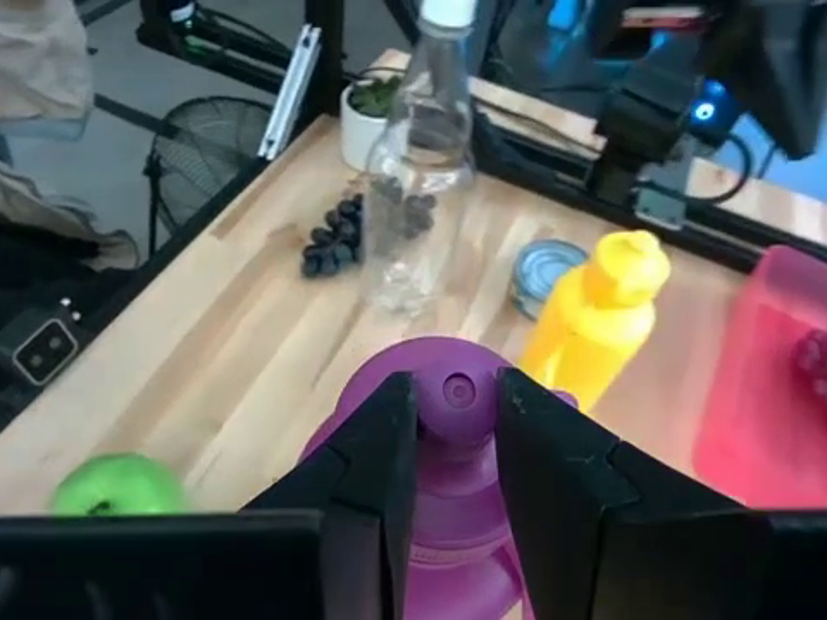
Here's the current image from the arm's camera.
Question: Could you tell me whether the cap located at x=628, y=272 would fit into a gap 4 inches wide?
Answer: yes

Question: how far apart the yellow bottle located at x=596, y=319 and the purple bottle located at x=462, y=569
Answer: approximately 10.9 inches

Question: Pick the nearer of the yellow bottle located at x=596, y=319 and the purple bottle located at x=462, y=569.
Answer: the purple bottle

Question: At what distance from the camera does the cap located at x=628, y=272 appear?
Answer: approximately 13.5 inches

